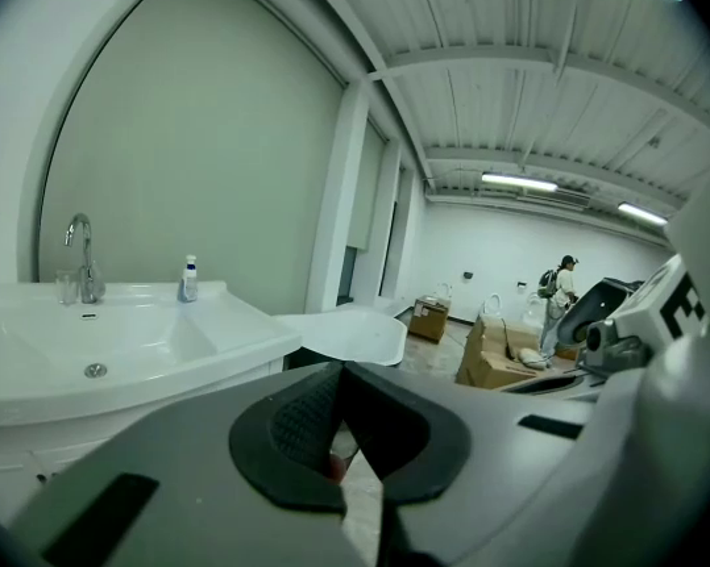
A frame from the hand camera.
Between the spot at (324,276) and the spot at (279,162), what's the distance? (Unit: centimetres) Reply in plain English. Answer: The 3D distance between the spot at (324,276) and the spot at (279,162) comes to 81 centimetres.
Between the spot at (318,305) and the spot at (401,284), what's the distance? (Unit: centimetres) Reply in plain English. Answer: The 3D distance between the spot at (318,305) and the spot at (401,284) comes to 192 centimetres.
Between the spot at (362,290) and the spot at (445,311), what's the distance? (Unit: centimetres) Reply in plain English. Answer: The 3D distance between the spot at (362,290) and the spot at (445,311) comes to 112 centimetres.
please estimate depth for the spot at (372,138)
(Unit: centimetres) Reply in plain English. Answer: The distance between the lens and the spot at (372,138) is 183 centimetres.
